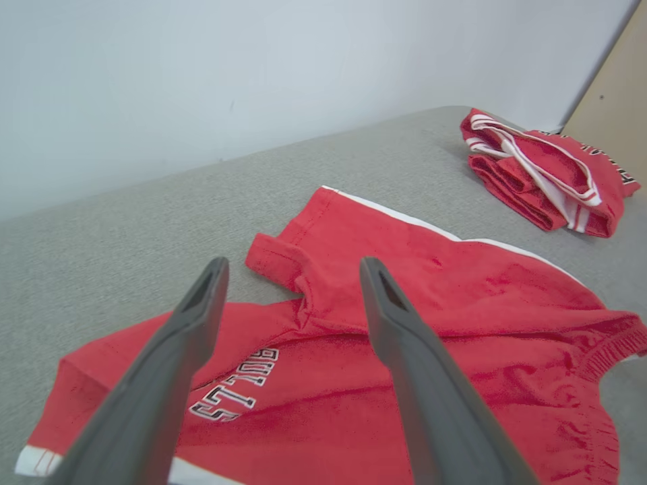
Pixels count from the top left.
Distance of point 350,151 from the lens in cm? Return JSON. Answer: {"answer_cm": 41.4}
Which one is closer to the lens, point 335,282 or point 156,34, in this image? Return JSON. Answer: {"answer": "point 335,282"}
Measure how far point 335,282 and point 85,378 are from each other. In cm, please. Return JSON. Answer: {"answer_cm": 14.8}
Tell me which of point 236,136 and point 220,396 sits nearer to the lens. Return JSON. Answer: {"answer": "point 220,396"}
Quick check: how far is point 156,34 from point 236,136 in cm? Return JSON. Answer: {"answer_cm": 18.3}
